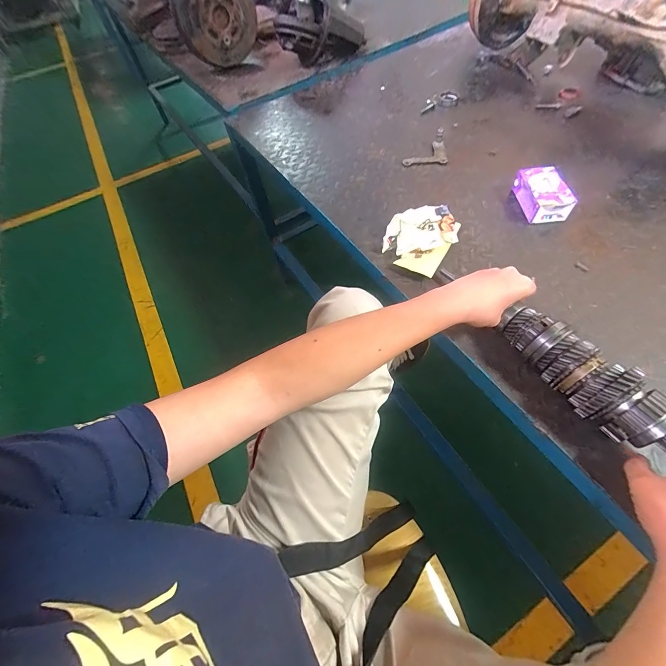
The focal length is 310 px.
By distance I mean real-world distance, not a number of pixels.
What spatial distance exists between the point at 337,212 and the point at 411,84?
1.897 feet

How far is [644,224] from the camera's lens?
0.54m

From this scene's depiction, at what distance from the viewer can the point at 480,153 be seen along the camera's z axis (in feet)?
2.31

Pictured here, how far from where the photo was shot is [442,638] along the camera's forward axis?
397mm

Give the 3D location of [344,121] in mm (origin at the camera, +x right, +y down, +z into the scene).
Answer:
(30, -568, 834)

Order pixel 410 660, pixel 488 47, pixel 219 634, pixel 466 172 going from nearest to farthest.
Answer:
pixel 219 634 → pixel 410 660 → pixel 466 172 → pixel 488 47

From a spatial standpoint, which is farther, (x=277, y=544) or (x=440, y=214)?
(x=440, y=214)

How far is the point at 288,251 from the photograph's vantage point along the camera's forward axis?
4.749 feet

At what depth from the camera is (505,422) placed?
77.5 cm

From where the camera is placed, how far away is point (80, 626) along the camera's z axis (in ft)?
0.61

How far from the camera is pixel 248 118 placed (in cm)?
90.4

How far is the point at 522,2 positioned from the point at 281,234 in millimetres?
1027

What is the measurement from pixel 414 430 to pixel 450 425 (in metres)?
0.09

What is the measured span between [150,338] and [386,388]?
1.38 metres

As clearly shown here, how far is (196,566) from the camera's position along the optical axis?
0.929 ft

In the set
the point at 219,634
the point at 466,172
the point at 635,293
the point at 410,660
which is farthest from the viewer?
the point at 466,172

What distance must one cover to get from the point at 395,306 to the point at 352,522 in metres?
0.31

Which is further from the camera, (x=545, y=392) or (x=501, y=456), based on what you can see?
(x=501, y=456)

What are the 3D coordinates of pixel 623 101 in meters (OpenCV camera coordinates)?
(0.709, -0.563, 0.756)

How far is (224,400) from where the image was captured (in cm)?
30.8

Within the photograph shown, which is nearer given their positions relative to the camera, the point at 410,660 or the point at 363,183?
the point at 410,660

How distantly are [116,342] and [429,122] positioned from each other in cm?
203.8

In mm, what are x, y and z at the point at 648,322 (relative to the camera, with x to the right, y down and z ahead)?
(455, -15, 448)
